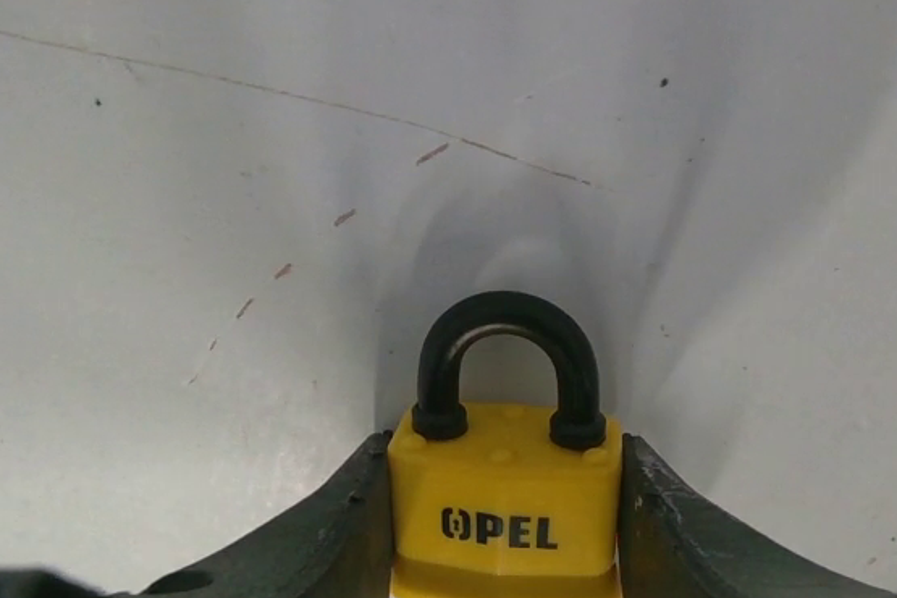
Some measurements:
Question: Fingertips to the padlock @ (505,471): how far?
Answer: roughly 25 millimeters

